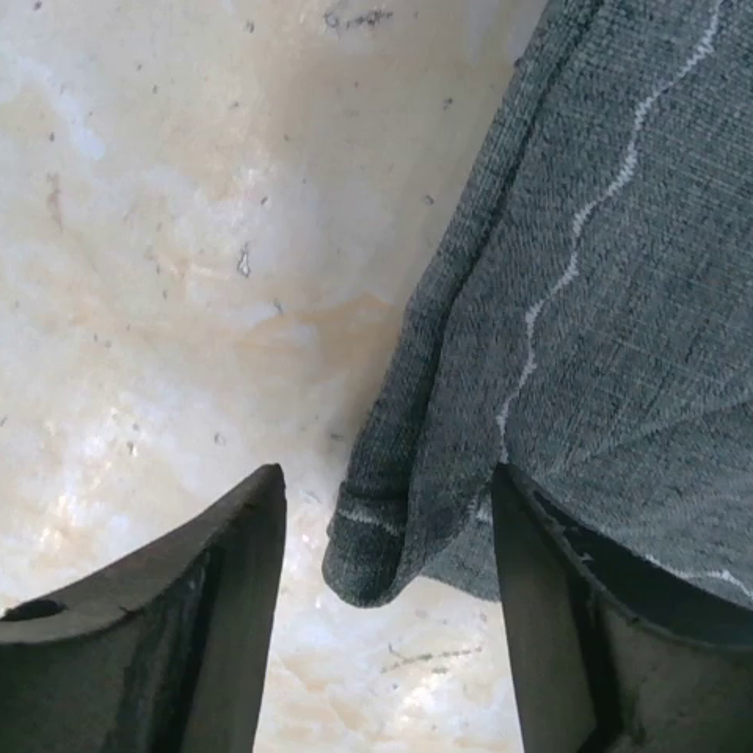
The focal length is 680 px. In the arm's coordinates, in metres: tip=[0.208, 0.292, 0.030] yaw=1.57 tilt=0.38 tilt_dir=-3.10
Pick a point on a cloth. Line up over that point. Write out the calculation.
Cloth: at (736, 328)
Where the gripper would land: (389, 453)
Error right in the image ~ 0.071 m
Error up in the image ~ 0.033 m
Image right, in the arm's axes = (cos(yaw), sin(yaw)) = (cos(1.57), sin(1.57)) = (0.001, 1.000)
Image up, in the arm's axes = (-sin(yaw), cos(yaw)) = (-1.000, 0.001)
Move = error right * image right + error up * image up = 0.071 * (0.001, 1.000) + 0.033 * (-1.000, 0.001) = (-0.033, 0.071) m
Goal = tip + move = (0.208, 0.292) + (-0.033, 0.071) = (0.175, 0.363) m
Distance to move = sqrt((-0.033)**2 + 0.071**2) = 0.078 m
Lined up before moving (within 0.02 m)? 0.078 >= 0.02, so no
